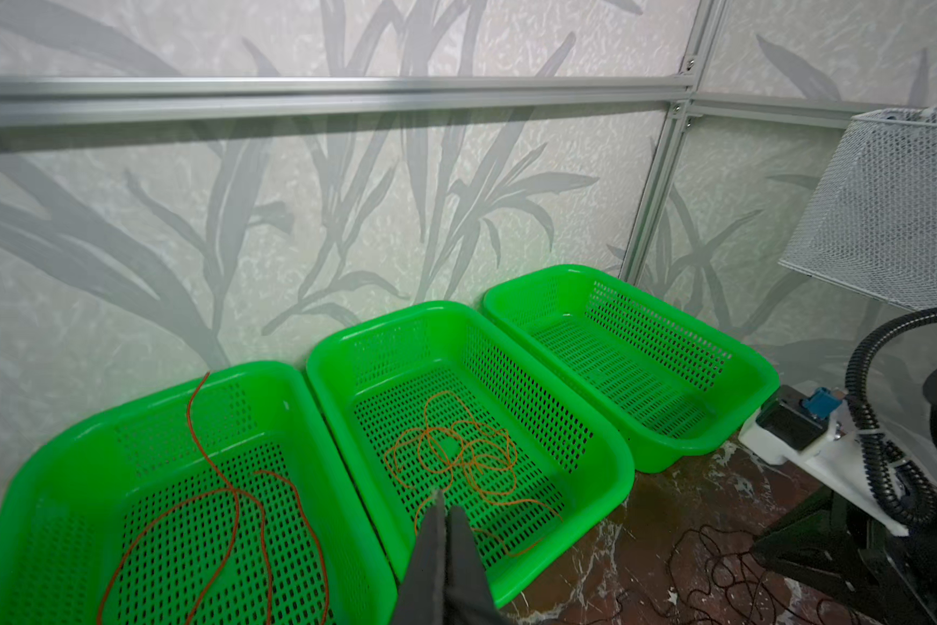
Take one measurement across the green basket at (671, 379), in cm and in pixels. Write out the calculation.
Physical span ≈ 38.5 cm
Edges: (557, 266), (725, 439)
Span in the image = sqrt((725 - 557)^2 + (439 - 266)^2) = 241 px
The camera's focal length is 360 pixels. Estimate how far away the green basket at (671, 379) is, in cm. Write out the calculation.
Depth = focal length * physical span / span in the image = 360 * 38.5 / 241 = 57.5 cm
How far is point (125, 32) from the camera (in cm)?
30.1
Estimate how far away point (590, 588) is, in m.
0.36
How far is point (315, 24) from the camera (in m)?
0.36
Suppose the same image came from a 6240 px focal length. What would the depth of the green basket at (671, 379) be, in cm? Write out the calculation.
Depth = focal length * physical span / span in the image = 6240 * 38.5 / 241 = 996.8 cm
